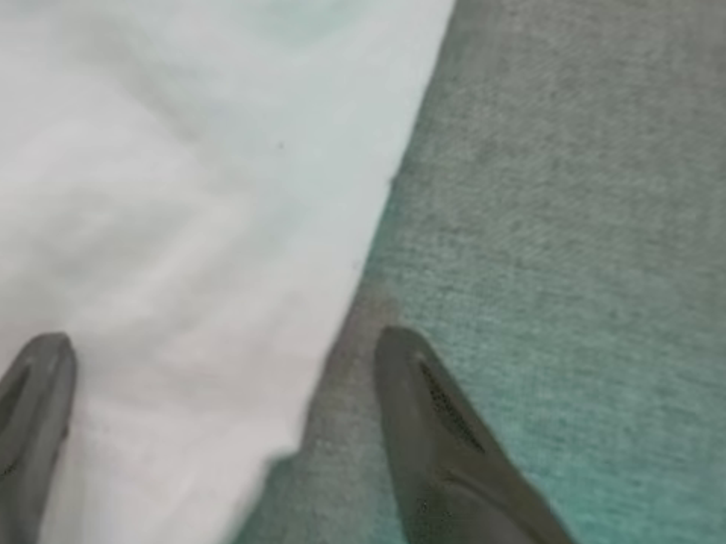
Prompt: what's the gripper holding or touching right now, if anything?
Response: it doesn't seem to be gripping anything, though one finger is over the white material and might be touching it.

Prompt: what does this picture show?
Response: a blurry close-up of two dark grey gripper fingers near the edge of a white, slightly wrinkled sheet of fabric-like material lying on a grey-green woven surface.

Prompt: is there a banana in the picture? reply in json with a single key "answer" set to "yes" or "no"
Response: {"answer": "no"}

Prompt: how far the point at (x=326, y=247) from the point at (x=31, y=143)
Tell me briefly.
Response: Looks like 1.8 inches.

